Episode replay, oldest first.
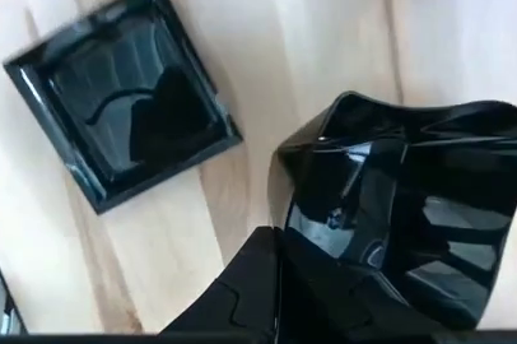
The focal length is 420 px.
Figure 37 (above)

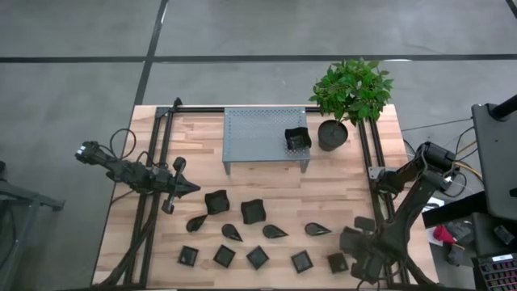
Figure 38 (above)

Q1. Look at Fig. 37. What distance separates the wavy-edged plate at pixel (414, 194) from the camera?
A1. ~11.9 centimeters

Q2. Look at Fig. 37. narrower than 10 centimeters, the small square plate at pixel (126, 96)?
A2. yes

